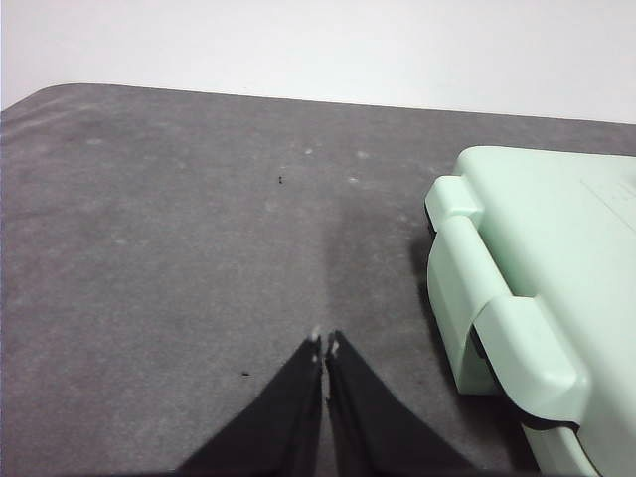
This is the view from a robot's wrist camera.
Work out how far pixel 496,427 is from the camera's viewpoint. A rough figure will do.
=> 236 millimeters
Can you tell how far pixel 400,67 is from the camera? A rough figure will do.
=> 664 millimeters
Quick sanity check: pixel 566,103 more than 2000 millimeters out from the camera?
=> No
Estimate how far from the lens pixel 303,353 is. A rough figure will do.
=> 105 millimeters
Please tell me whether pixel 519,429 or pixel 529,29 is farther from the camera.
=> Pixel 529,29
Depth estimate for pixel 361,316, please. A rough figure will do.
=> 298 millimeters
